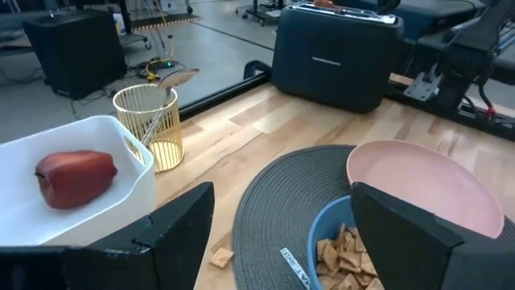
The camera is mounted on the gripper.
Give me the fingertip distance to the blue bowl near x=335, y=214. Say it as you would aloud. seventeen centimetres
